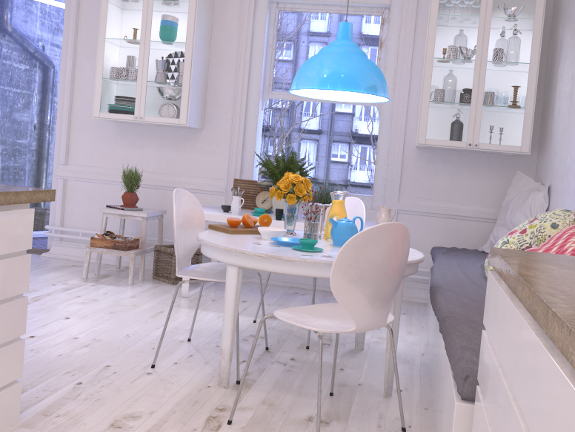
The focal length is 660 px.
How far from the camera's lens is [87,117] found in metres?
5.80

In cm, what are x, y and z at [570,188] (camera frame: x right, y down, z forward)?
(171, -17, 393)

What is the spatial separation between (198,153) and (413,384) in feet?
10.1

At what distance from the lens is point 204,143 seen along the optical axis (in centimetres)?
561

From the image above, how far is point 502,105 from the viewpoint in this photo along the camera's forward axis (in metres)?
4.74

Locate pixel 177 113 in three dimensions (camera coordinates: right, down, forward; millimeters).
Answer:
(-875, -817, 5223)

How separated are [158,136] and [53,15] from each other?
2.12 metres

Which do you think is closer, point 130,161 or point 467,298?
point 467,298

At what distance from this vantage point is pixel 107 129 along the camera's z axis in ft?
18.9

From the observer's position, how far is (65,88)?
5804mm

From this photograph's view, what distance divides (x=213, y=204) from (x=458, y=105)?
218cm

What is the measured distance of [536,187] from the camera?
4813 mm

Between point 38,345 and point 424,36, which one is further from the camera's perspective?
point 424,36

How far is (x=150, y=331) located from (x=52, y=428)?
54.1 inches

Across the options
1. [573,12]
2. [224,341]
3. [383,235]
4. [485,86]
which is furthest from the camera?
[485,86]

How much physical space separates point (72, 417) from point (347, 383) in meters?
1.27

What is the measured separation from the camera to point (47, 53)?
670 centimetres

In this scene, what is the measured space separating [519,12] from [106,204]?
12.2 feet

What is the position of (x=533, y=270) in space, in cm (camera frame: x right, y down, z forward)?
(52, 12, 139)

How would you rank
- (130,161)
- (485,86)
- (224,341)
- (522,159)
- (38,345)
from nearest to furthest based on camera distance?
(224,341), (38,345), (485,86), (522,159), (130,161)

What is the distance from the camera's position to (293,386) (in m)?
3.06

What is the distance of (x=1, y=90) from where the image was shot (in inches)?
250

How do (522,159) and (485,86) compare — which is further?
(522,159)
